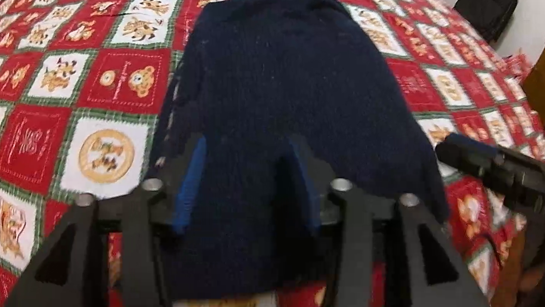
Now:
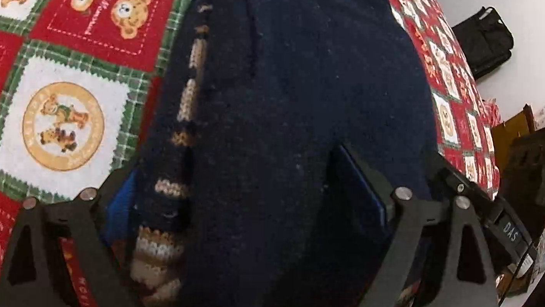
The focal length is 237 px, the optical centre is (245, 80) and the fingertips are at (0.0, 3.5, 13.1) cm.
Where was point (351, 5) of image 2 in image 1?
[299, 27]
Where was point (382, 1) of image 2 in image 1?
[335, 13]
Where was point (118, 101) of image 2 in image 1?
[142, 135]
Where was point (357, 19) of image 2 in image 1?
[305, 36]
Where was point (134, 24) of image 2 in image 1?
[145, 87]
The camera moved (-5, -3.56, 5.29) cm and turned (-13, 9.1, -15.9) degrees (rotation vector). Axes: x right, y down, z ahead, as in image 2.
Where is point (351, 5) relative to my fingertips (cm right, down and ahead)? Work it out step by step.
Same point in image 1: (299, 27)
Lens distortion: too large to triangulate
Depth by eye ≈ 16.7 cm
Right of the camera ≈ 8.4 cm
Down from the camera ≈ -5.9 cm
From the fingertips = (right, down, depth) − fingertips = (8.4, -5.9, 16.7) − (0.0, 3.5, 13.1) = (8.4, -9.4, 3.6) cm
Would closing now pinch that exact spot? no
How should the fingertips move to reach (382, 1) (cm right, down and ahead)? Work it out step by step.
Same point in image 1: (335, 13)
Lens distortion: too large to triangulate
Depth by eye ≈ 18.8 cm
Right of the camera ≈ 13.0 cm
Down from the camera ≈ -7.4 cm
From the fingertips = (right, down, depth) − fingertips = (13.0, -7.4, 18.8) − (0.0, 3.5, 13.1) = (13.0, -10.9, 5.7) cm
Would closing now pinch that exact spot? no
